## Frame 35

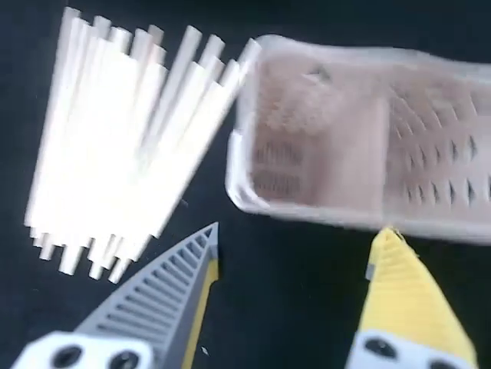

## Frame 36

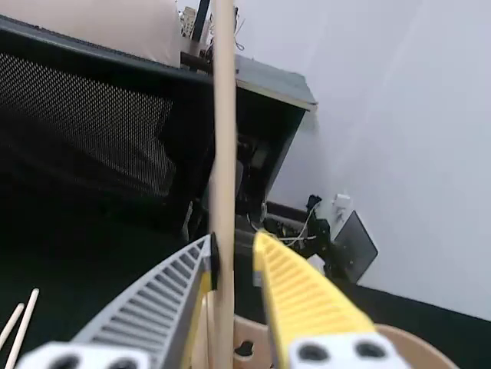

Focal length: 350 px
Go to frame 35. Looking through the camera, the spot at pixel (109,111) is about 310 mm away.
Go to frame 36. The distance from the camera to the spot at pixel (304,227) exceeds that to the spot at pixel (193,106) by 1553 mm.
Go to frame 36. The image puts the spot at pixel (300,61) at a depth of 1802 mm.
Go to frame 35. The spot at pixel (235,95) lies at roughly 322 mm from the camera.
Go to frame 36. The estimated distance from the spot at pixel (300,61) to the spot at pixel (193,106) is 1549 mm.
